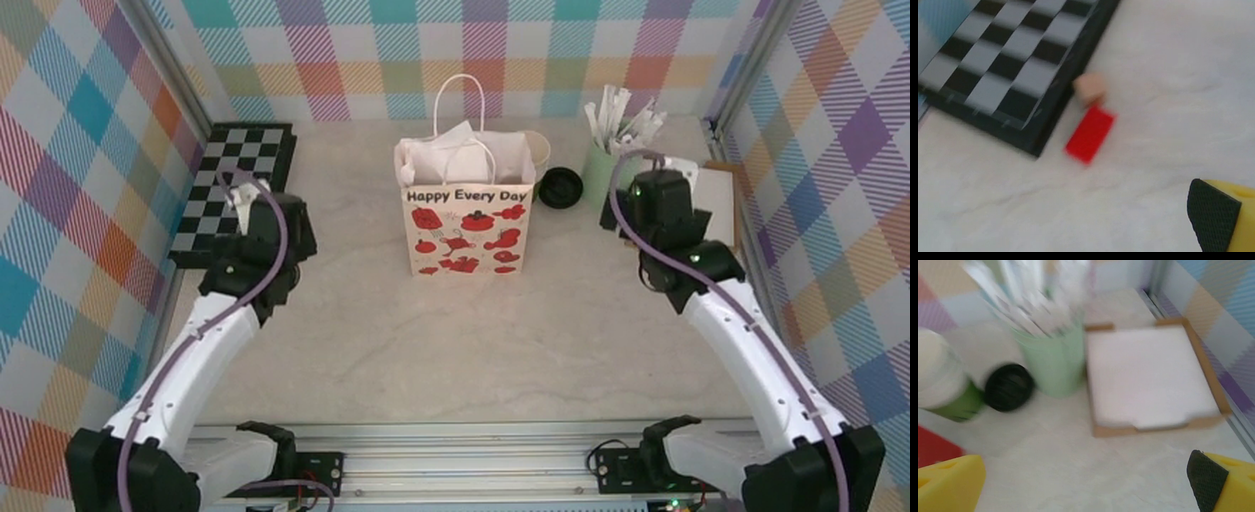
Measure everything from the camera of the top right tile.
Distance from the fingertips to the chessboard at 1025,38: 11.3in.
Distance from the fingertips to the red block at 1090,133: 8.6in.
